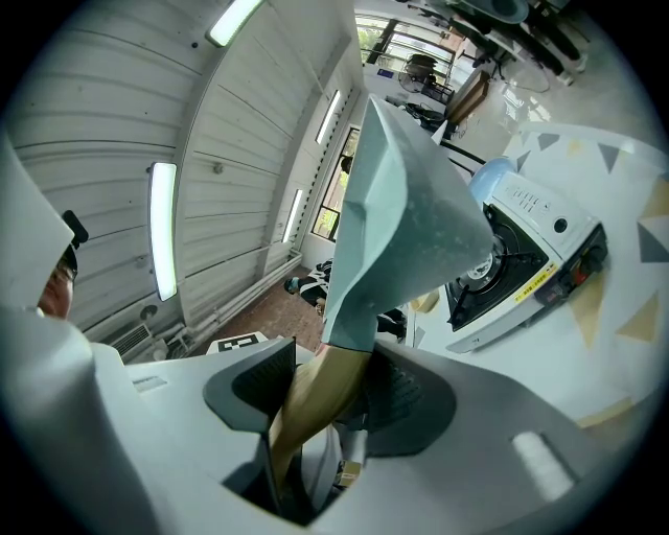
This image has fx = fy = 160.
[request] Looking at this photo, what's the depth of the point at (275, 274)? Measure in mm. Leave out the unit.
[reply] 3645
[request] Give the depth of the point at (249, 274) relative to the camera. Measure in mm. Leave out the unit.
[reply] 3234
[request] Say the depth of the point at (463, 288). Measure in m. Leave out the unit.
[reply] 0.263
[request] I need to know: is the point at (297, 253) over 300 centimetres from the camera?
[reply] Yes
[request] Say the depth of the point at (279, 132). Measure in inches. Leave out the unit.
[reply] 79.8
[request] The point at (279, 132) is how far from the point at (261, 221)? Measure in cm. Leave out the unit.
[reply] 159.7
